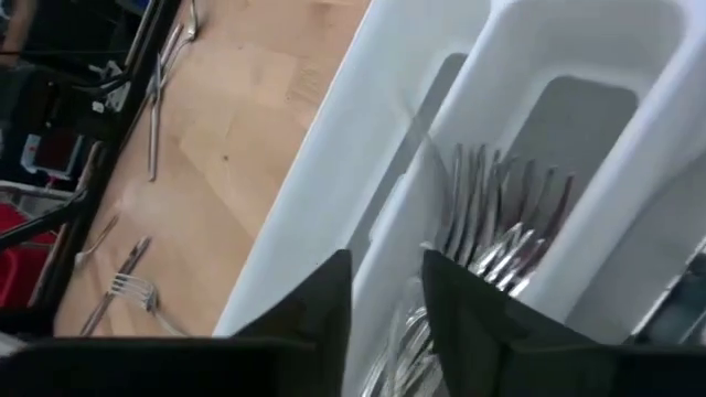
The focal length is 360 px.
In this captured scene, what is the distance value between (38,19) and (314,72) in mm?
2662

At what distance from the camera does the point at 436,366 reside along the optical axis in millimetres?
150

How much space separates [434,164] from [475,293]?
0.268ft

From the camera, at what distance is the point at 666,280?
10.8cm

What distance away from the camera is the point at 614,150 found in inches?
3.98

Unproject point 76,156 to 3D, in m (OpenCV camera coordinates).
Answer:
(-1.776, -0.283, 2.254)

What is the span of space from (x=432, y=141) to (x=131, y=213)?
46.7cm

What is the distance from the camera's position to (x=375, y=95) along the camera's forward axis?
0.187 metres

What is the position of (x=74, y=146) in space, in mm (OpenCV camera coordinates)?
(-1761, -341, 2216)

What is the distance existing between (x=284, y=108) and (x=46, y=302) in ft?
2.059

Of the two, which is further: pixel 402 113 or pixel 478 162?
pixel 402 113

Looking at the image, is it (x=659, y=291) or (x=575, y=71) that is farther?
(x=575, y=71)

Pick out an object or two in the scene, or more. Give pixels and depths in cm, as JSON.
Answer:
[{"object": "forks", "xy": [496, 211], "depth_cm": 14.8}]

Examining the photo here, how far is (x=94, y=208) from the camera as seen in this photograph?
0.585 metres

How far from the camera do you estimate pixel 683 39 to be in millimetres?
94

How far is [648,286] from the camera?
0.362ft

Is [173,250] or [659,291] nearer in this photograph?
[659,291]

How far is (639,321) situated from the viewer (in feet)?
0.360
